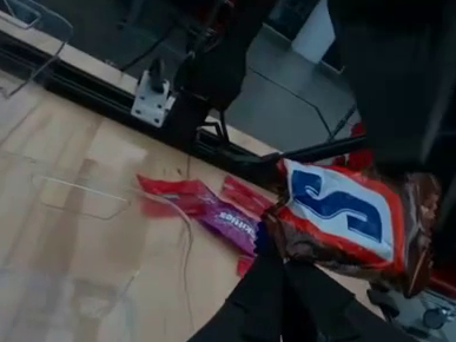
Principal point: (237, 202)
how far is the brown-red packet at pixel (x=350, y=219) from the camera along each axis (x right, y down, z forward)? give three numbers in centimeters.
(3.0, 0.5, 10.0)

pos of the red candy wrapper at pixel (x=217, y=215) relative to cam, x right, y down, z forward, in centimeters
(-2.7, 1.7, 51.2)

